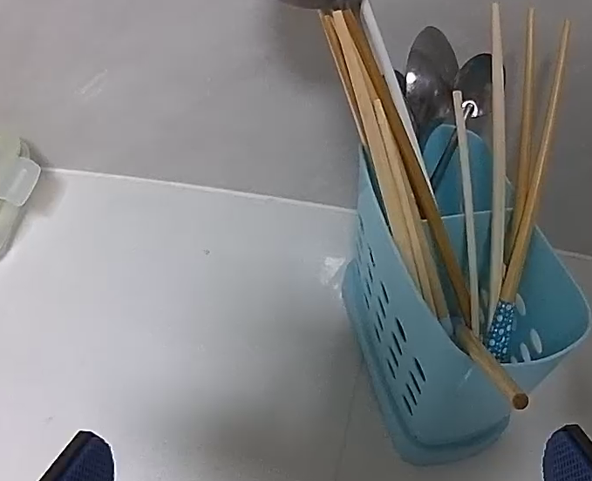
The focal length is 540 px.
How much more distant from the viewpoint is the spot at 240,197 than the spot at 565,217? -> roughly 0.062 metres
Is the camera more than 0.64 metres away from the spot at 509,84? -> no
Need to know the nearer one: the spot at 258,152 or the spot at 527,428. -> the spot at 527,428
